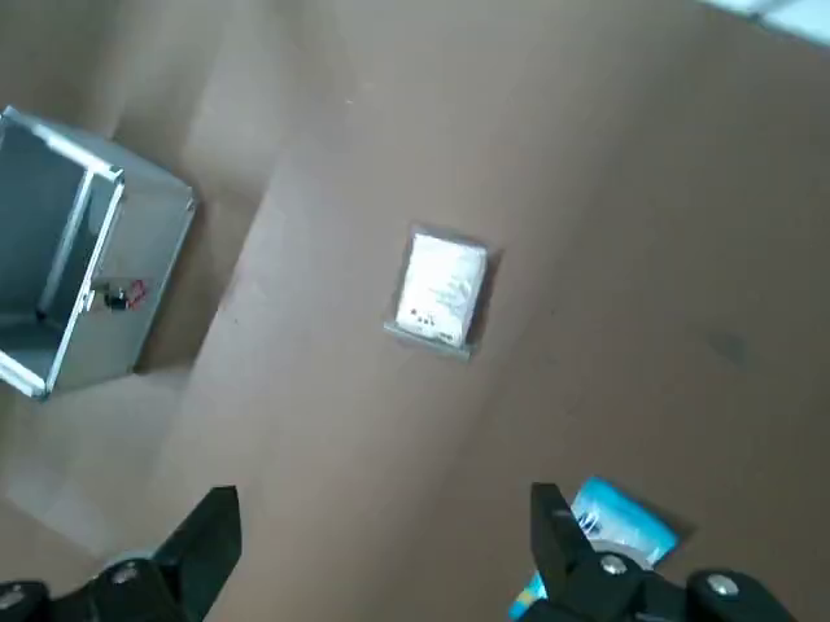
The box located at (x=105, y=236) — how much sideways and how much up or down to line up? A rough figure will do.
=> left by 0.28 meters, up by 0.09 meters
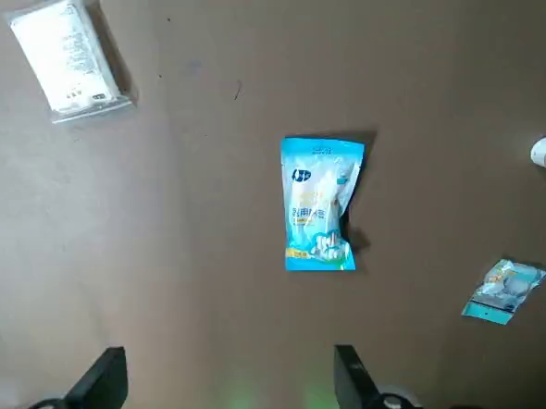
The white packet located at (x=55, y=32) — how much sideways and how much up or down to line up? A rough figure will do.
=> left by 0.19 meters, up by 0.22 meters
